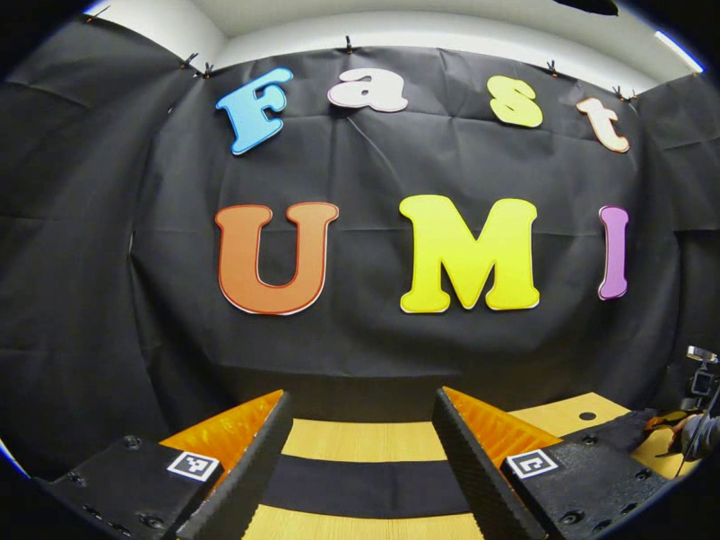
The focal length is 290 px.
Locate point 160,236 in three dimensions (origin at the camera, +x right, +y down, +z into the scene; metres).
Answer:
(-0.521, -0.103, 0.618)

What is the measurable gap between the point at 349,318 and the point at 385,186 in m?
0.34

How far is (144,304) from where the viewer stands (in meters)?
0.62

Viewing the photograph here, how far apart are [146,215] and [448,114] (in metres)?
0.86

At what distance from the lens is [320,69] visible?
0.63 m

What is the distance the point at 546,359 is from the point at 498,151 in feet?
1.96

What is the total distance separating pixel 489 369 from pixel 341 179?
592 millimetres

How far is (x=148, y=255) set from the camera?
0.61 meters

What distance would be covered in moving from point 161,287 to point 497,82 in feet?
3.72

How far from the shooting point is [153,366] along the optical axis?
2.024 ft

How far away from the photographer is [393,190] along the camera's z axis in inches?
23.84

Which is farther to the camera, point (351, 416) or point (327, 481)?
point (351, 416)

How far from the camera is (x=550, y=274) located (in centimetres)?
56.4

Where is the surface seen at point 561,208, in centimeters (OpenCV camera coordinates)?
(48.4, -17.2, 55.4)

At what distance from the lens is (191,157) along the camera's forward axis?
2.088 ft

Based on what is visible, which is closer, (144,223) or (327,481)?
(327,481)

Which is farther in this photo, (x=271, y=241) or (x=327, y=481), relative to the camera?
(x=271, y=241)

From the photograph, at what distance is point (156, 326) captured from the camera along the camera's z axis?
633 millimetres

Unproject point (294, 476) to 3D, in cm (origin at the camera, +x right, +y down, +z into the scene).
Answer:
(-12.3, 42.9, 38.7)

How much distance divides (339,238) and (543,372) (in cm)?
62.8

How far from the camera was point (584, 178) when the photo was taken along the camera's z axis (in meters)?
0.53
